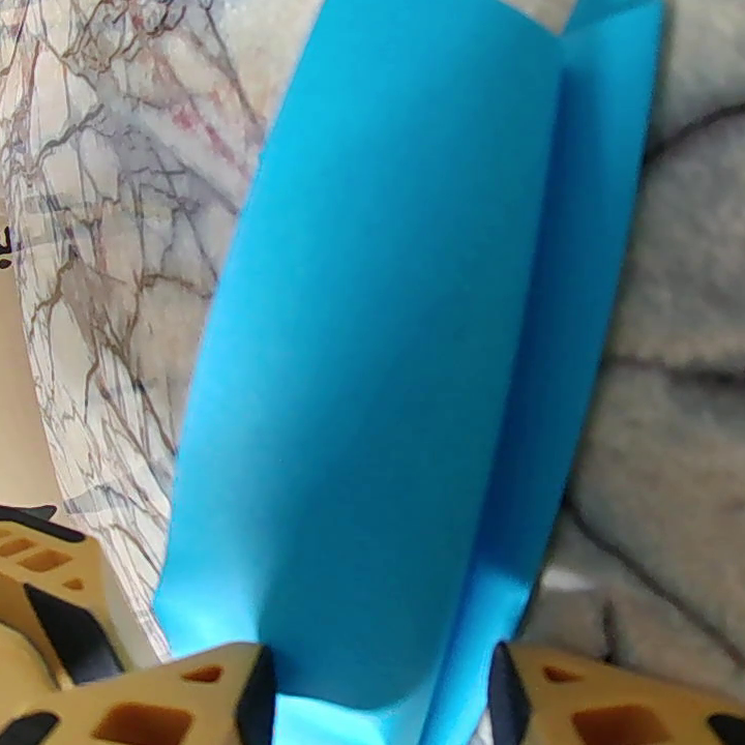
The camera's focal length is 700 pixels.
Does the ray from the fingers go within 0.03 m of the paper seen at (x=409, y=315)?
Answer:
no
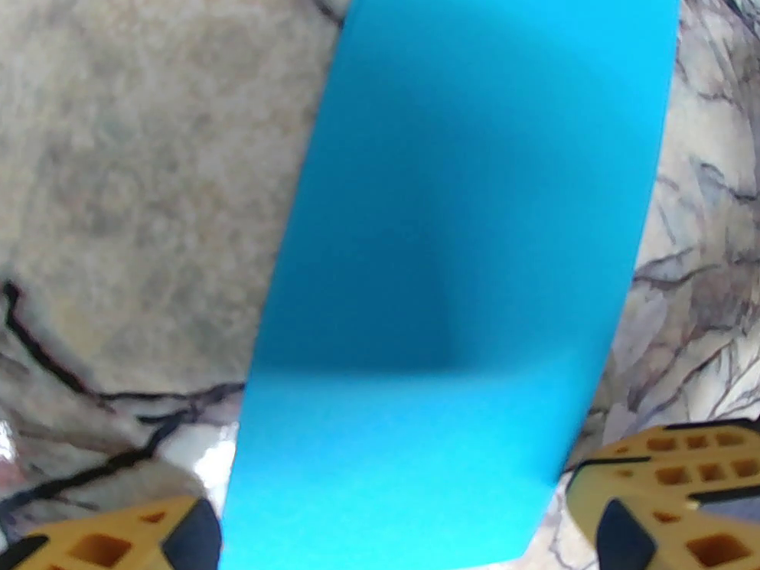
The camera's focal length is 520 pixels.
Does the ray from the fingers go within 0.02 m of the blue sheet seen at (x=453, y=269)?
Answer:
no
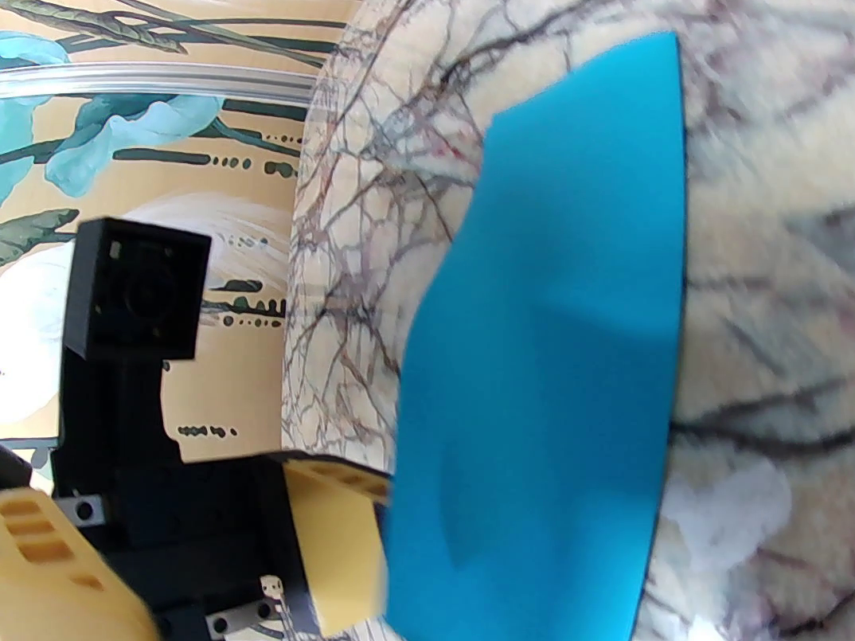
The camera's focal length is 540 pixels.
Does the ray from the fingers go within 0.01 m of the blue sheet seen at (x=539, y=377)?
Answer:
no
